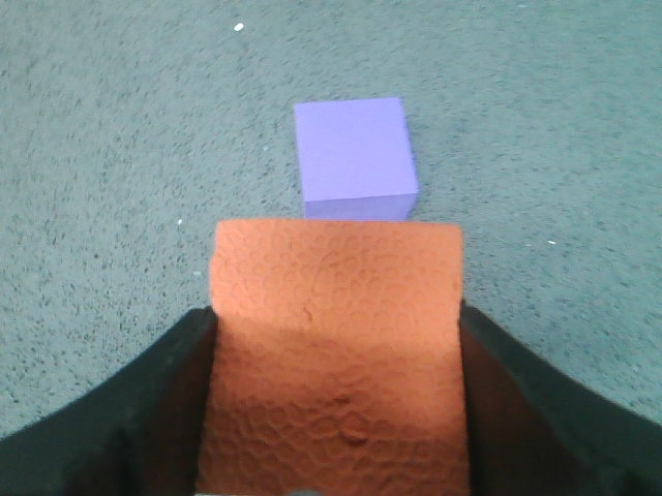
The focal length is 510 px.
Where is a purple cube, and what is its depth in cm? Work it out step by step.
Location: (357, 169)
Edges: (300, 164), (411, 158)
Apparent size = √((411 - 300)² + (164 - 158)²) = 111 px
Actual size ≈ 6.0 cm
Depth = focal length · actual size / apparent size = 510 · 6.0 / 111 = 27.6 cm
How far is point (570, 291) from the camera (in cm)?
31.4
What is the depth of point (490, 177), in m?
0.34
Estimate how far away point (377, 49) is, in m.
0.38
